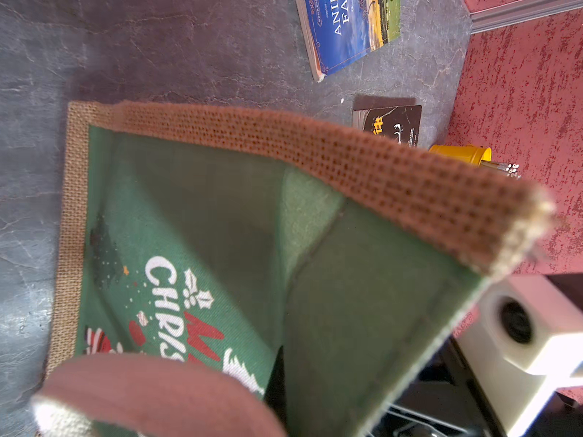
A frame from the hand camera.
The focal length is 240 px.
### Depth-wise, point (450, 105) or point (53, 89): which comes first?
point (53, 89)

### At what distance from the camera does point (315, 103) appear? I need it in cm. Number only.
34.0

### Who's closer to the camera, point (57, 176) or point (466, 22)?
point (57, 176)

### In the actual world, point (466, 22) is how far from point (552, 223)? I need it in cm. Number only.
48.9

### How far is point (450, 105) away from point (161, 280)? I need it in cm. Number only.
75.4

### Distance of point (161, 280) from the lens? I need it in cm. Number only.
14.6

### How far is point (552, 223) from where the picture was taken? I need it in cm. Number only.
55.1

